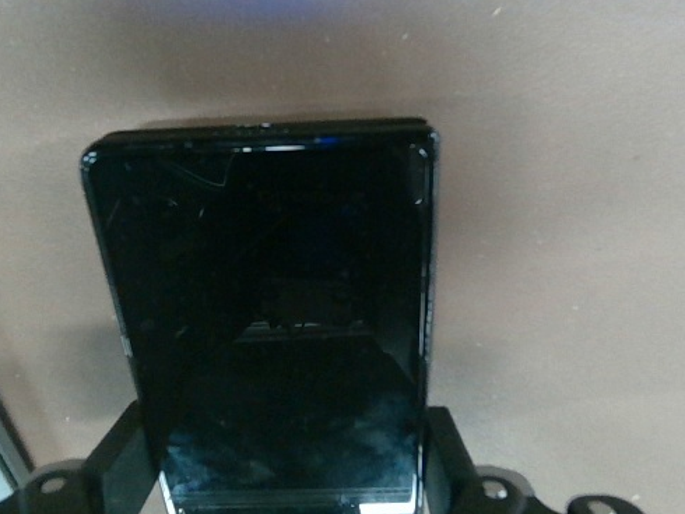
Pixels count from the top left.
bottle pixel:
not in view
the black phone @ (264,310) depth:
11 centimetres
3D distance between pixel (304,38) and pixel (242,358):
7 centimetres
